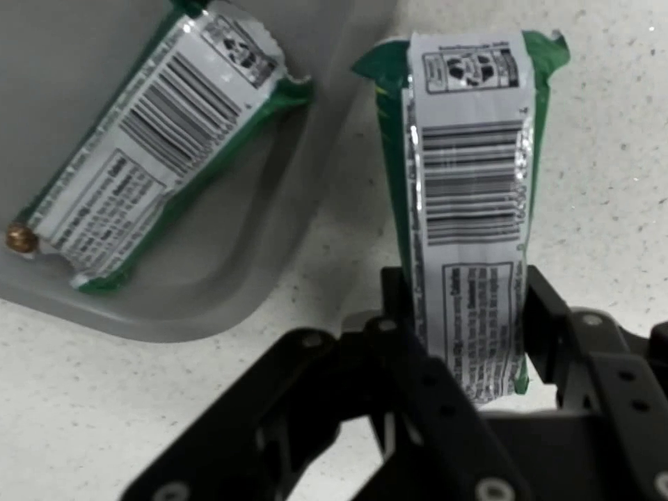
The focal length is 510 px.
For this image, determine the depth of the spot at pixel [229, 100]. Report lengths in inches.
=> 6.3 inches
The spot at pixel [465, 259] — depth? Report lengths in inches.
=> 5.3 inches
camera to the spot at pixel [120, 350] distance pls
Report lengths in inches.
=> 9.9 inches
The spot at pixel [35, 483]: how much farther than the spot at pixel [261, 85]? Report lengths in inches.
=> 5.8 inches
In this picture, how far from the camera is the spot at pixel [290, 154]? Report lengths in inches.
=> 7.1 inches
What is the distance between the camera and the spot at pixel [457, 65]? Report lengths in inches.
=> 4.7 inches
Compute the norm of the vector from the spot at pixel [465, 259] to the spot at pixel [457, 65]. Report lengths in inches.
=> 2.0 inches
Estimate the true distance between the spot at pixel [290, 154] and the spot at pixel [229, 100]. Report lengths in inches.
=> 1.2 inches
